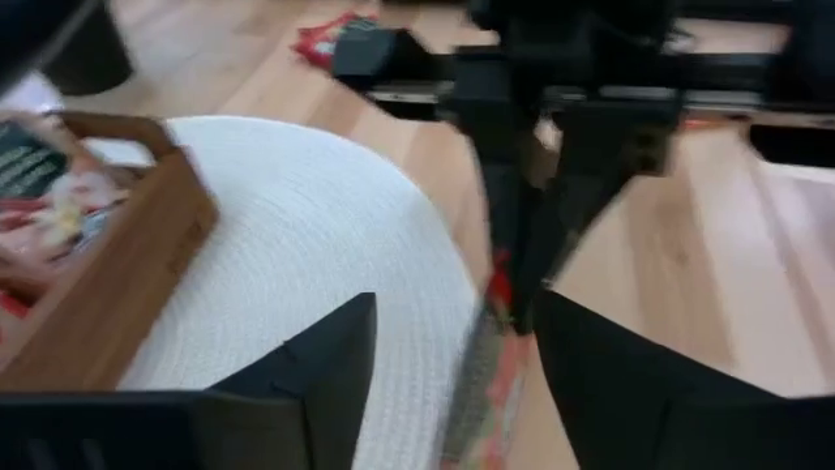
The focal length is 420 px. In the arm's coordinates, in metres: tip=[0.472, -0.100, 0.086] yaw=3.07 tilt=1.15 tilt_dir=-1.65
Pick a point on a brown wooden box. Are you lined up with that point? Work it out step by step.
Brown wooden box: pixel (94, 315)
Going straight down, the gripper lands at: (443, 440)
Gap right in the image ≈ -0.143 m
Gap up in the image ≈ 0.036 m
Image right, in the arm's axes = (cos(yaw), sin(yaw)) = (cos(3.07), sin(3.07)) = (-0.997, 0.072)
Image up, in the arm's axes = (-sin(yaw), cos(yaw)) = (-0.072, -0.997)
Move = gap right × image right + gap up × image up = -0.143 × (-0.997, 0.072) + 0.036 × (-0.072, -0.997) = (0.140, -0.046) m
Target = tip + move = (0.472, -0.100) + (0.140, -0.046) = (0.612, -0.146) m
Distance to move = √(0.140² + (-0.046)²) = 0.147 m
Lined up (within 0.02 m)? 0.147 ≥ 0.02, so no
